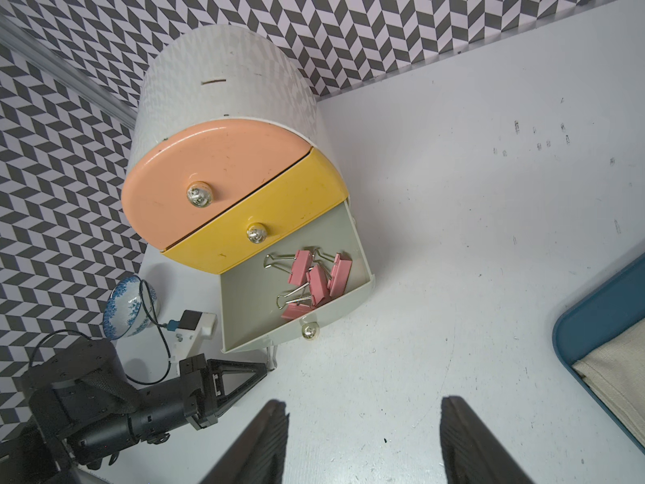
[request] Estimate depth: the spot at <180, 84>.
A) 13.6 cm
B) 56.2 cm
C) 27.7 cm
D) 6.7 cm
[reply] C) 27.7 cm
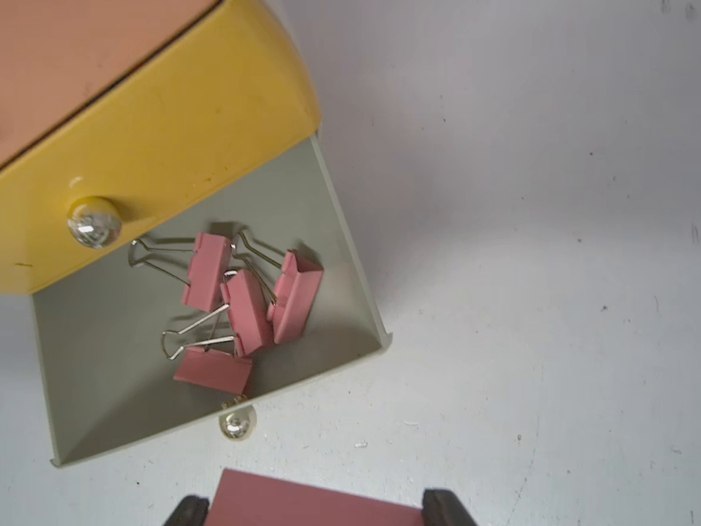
[request] Estimate depth: the spot at <456, 245>.
A) 27.1 cm
B) 6.5 cm
C) 13.3 cm
D) 3.2 cm
[reply] A) 27.1 cm
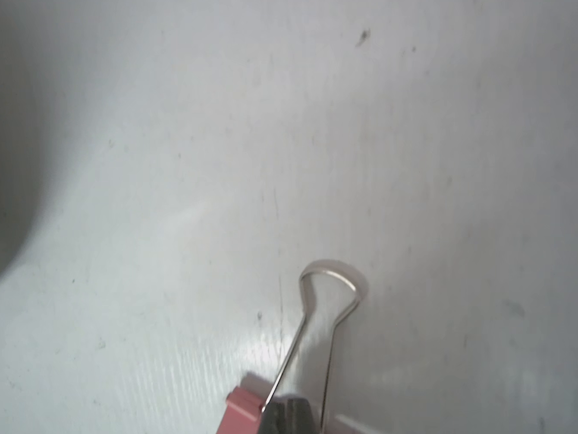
[request] Estimate depth: the spot at <323, 265>.
A) 9.1 cm
B) 15.0 cm
C) 5.6 cm
D) 3.4 cm
[reply] A) 9.1 cm
